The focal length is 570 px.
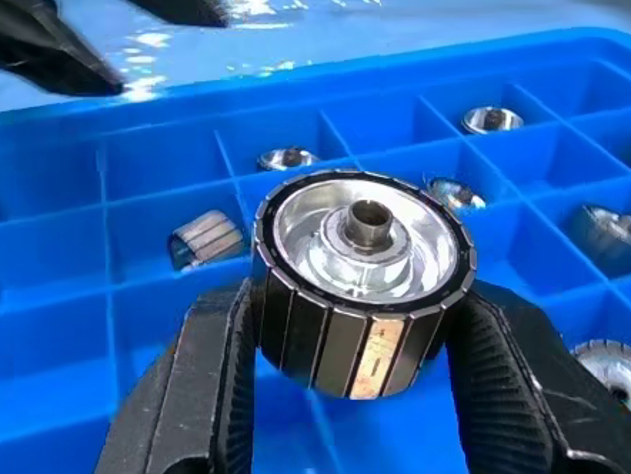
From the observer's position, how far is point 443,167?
0.872 feet

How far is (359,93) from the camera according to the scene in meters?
0.28

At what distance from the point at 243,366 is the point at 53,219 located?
0.17 m

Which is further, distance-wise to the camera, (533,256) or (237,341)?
(533,256)

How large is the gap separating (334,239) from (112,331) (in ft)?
0.39

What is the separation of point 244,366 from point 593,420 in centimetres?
4.3

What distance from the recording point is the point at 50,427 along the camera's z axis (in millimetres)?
150

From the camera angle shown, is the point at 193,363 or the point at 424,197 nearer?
the point at 193,363

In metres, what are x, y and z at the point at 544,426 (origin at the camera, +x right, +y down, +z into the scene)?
(0.025, 0.021, 0.063)

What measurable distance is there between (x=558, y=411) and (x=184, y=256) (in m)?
0.17

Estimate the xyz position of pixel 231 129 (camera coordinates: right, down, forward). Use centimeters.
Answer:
(-4.0, -5.2, 27.1)

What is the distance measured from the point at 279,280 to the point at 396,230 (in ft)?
0.07

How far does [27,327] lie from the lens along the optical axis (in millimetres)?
185

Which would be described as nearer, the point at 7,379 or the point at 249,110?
the point at 7,379

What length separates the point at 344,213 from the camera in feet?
0.31

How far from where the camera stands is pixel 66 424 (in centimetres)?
15.1

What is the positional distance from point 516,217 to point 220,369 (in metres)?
0.19

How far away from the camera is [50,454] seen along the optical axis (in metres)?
0.15

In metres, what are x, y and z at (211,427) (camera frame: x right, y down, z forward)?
(-0.011, 0.021, 0.061)

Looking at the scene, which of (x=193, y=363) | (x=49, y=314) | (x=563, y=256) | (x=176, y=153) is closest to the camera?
(x=193, y=363)

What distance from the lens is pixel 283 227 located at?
3.75 inches

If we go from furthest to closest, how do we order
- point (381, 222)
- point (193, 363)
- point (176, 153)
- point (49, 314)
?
point (176, 153), point (49, 314), point (381, 222), point (193, 363)

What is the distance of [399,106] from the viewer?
0.29 m
